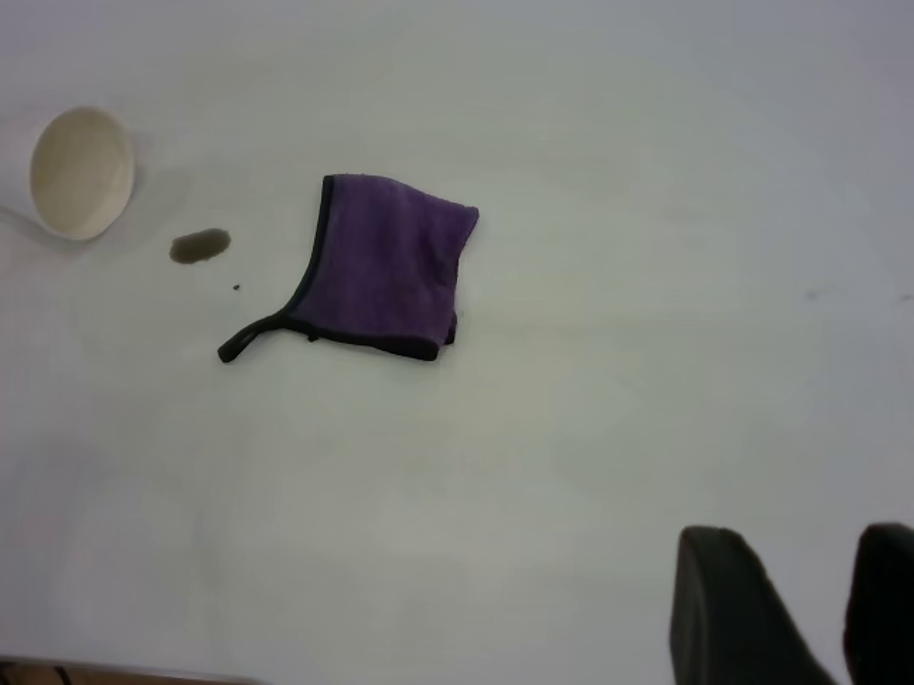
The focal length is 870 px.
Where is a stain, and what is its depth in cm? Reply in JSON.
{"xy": [192, 249], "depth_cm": 59.4}
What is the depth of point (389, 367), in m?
0.539
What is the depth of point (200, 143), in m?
0.643
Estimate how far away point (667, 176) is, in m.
0.607
